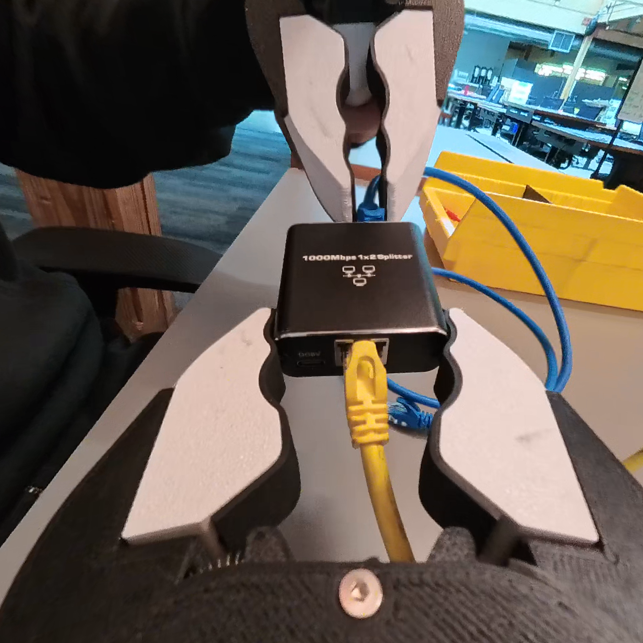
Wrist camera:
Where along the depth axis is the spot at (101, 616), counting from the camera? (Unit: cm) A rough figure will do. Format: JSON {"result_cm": 5}
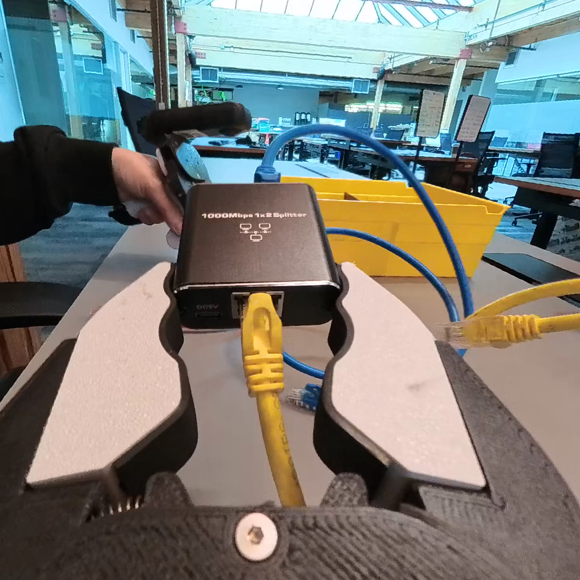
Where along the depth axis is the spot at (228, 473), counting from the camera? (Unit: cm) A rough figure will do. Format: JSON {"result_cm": 19}
